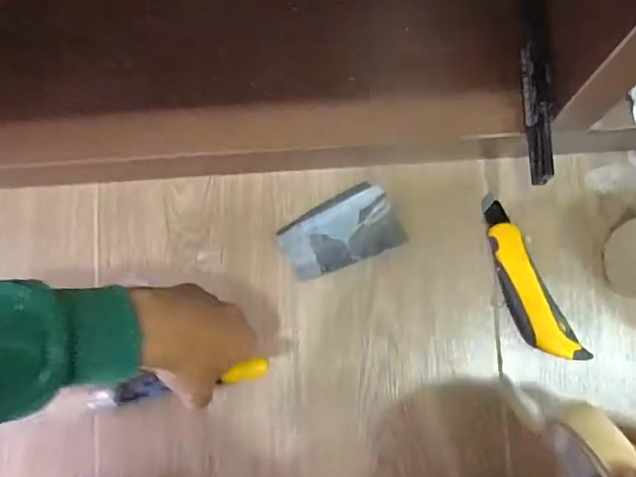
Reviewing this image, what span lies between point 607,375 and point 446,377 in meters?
0.160

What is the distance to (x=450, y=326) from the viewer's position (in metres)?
0.548

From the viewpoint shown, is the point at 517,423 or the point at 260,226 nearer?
the point at 517,423

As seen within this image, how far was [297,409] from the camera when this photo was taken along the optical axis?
0.547 m

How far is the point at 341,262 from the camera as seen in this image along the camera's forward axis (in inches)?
21.17

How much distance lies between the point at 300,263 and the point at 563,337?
26.7cm

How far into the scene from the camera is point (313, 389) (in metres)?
0.549

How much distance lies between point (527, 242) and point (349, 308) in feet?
0.640

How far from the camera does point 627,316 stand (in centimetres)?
52.5

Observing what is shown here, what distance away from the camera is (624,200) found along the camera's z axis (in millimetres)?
541

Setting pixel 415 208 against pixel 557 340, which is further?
pixel 415 208

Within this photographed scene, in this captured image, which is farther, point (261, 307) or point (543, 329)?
point (261, 307)

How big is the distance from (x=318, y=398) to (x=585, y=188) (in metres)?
0.349

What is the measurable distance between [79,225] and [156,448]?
245mm

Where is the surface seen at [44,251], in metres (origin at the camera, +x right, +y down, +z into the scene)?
(-0.284, 0.014, 0.595)

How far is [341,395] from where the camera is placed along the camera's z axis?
1.789 feet

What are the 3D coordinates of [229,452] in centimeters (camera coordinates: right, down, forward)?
(-8.7, 21.2, 54.0)

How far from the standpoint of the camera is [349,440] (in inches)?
21.01

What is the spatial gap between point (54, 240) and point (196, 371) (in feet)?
0.966

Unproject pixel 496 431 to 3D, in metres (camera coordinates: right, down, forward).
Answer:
(0.174, 0.189, 0.516)

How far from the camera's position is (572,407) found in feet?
1.286
